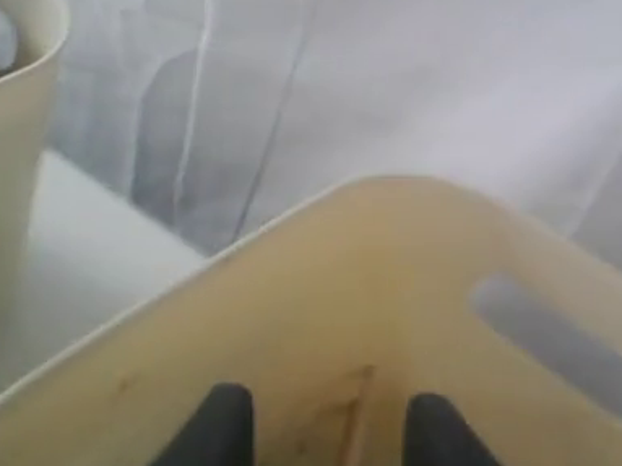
1. Checking: how far is the point at (377, 382) from my camera right now?
1: 39.6 cm
2: 9.9 cm
3: 19.8 cm
1: 39.6 cm
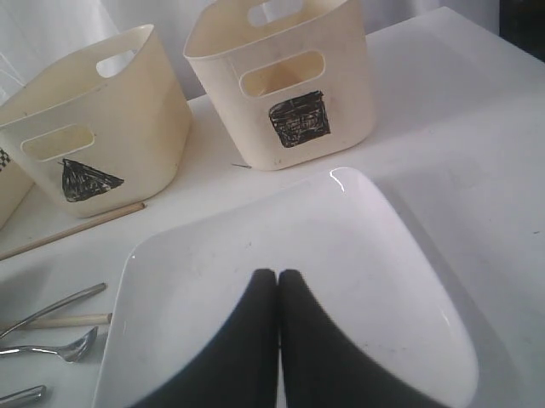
2. Checking: how far is the point at (324, 386) from my camera right now?
1: 6.4 cm
2: 11.6 cm
1: 6.4 cm
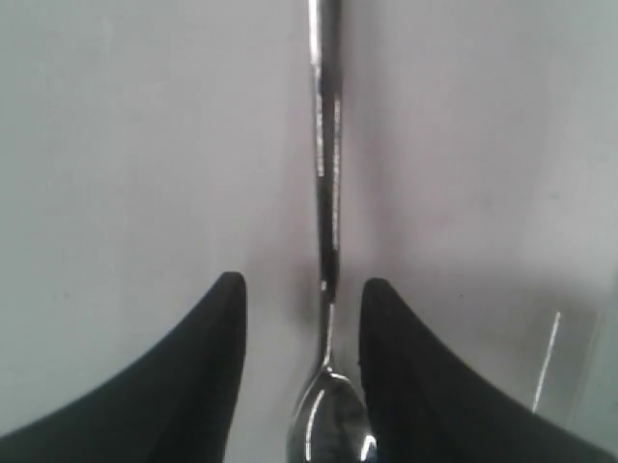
3. Checking: how far is the point at (50, 214) from my camera right now?
1: 31.3 cm
2: 13.9 cm
3: 46.9 cm
4: 20.8 cm
2: 13.9 cm
